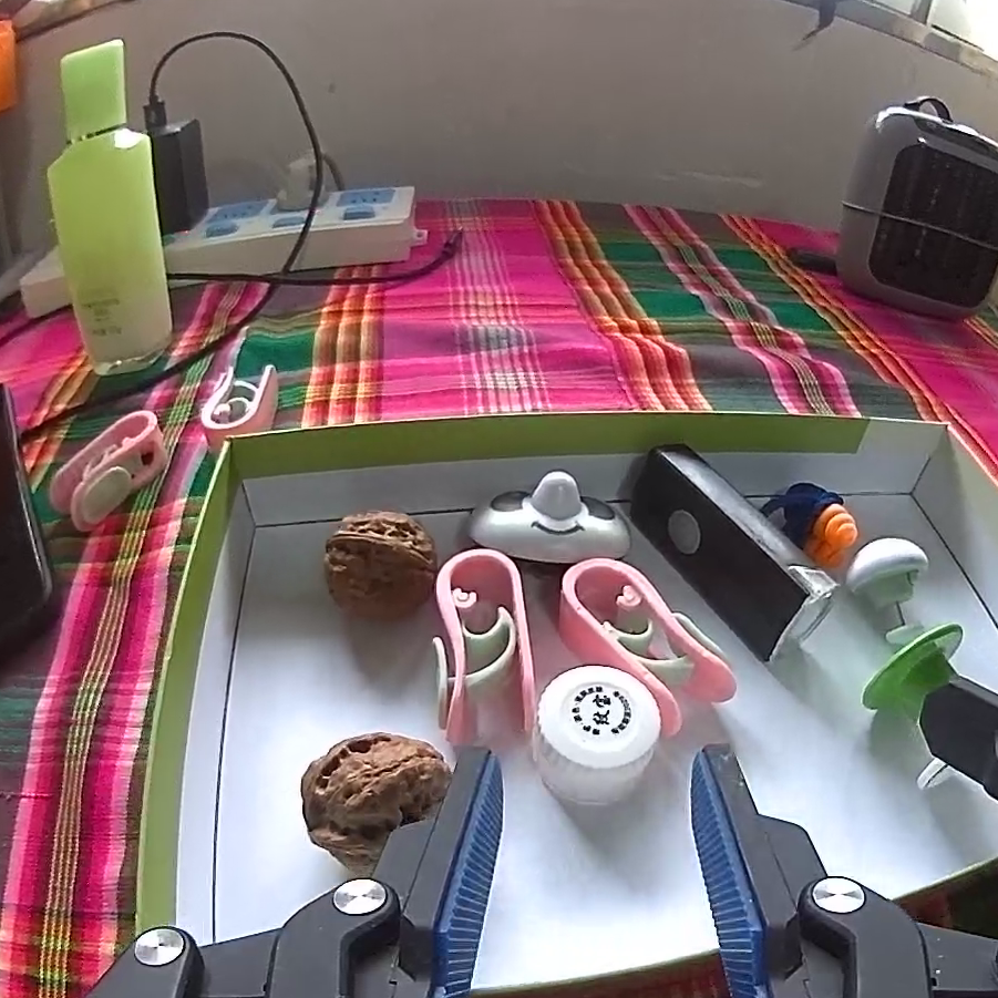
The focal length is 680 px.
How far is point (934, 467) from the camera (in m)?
0.23
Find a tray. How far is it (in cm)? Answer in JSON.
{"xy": [271, 677], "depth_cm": 16.3}
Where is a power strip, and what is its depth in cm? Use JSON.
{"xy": [363, 226], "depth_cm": 32.3}
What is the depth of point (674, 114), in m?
0.46
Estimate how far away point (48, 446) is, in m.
0.21
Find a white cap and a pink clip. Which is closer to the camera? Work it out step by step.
White cap: pixel (597, 727), depth ≈ 14.6 cm
Pink clip: pixel (616, 621), depth ≈ 17.9 cm
Compare the depths: 14.6 < 17.9
Closer: white cap
